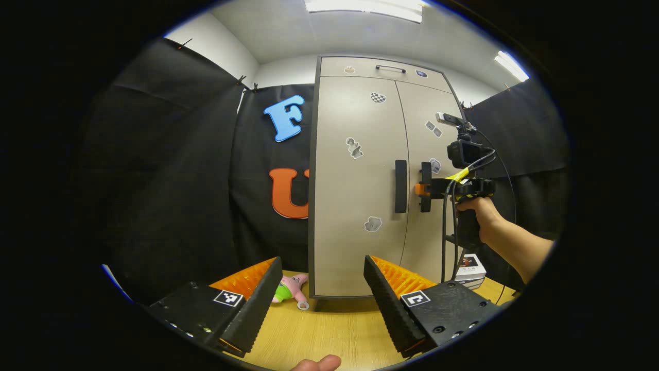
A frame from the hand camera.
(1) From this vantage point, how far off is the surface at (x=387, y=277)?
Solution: About 0.101 meters from the camera.
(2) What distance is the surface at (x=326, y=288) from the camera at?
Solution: It's about 0.405 meters away.
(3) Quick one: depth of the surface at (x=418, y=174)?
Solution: 0.391 meters, roughly.
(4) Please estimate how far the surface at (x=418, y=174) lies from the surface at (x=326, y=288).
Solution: They're about 0.455 meters apart.
